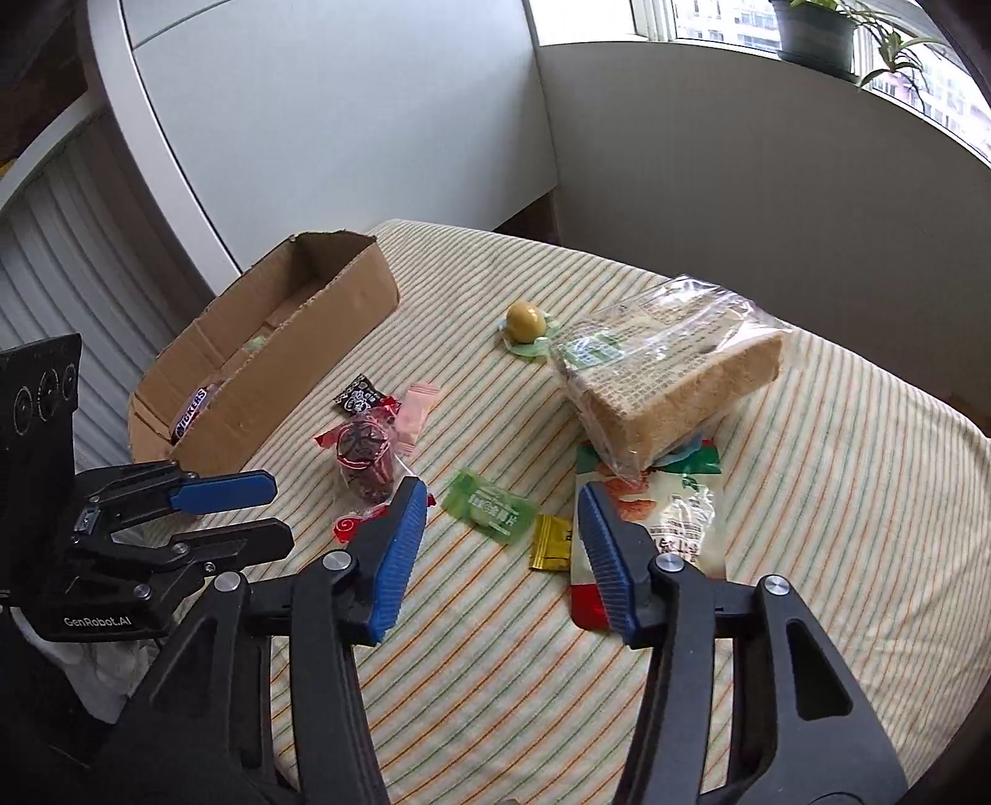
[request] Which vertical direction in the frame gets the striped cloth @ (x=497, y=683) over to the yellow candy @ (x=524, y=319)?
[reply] Up.
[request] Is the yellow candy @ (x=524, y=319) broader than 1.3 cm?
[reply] Yes.
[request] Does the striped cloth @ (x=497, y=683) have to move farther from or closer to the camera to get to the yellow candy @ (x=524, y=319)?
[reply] Farther.
